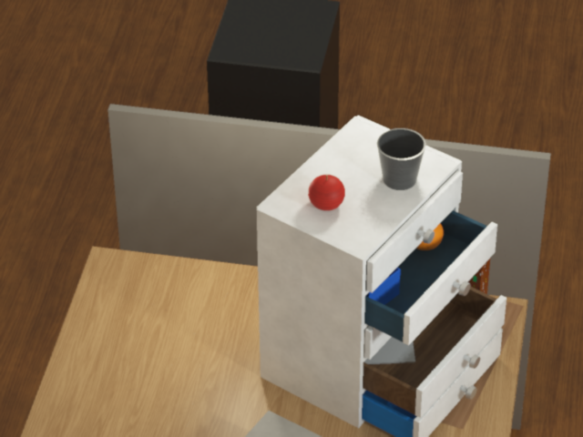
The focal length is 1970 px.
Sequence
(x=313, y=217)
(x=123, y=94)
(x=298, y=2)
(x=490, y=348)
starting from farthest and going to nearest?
(x=123, y=94), (x=298, y=2), (x=490, y=348), (x=313, y=217)

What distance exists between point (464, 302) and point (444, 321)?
5.5 cm

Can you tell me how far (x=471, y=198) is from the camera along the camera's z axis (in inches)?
163.17

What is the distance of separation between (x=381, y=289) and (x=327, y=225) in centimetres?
16.2

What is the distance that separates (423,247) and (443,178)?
0.493 feet

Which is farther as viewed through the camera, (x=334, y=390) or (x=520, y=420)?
(x=520, y=420)

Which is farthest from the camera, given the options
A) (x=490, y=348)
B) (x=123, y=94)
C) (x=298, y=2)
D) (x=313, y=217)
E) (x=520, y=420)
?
(x=123, y=94)

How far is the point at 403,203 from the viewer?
355.3 centimetres

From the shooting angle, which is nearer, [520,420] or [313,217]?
[313,217]

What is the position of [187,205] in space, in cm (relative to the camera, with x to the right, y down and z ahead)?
(-22.8, -2.9, 430.5)

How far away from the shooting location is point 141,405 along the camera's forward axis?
3.785 metres

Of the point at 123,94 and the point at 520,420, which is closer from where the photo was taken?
the point at 520,420

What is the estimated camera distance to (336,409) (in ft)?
12.292

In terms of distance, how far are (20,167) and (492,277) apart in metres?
1.565

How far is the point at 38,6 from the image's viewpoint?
583.5 cm

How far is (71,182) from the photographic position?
5.249 meters

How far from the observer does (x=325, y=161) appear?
11.943 ft

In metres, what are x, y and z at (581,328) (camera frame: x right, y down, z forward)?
(0.713, 0.270, 4.838)

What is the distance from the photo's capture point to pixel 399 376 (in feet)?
12.151

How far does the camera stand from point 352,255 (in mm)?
3454

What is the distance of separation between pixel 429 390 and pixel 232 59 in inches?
60.53

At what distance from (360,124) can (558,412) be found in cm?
121.9

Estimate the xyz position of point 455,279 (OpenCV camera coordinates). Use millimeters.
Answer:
(300, 112, 3592)
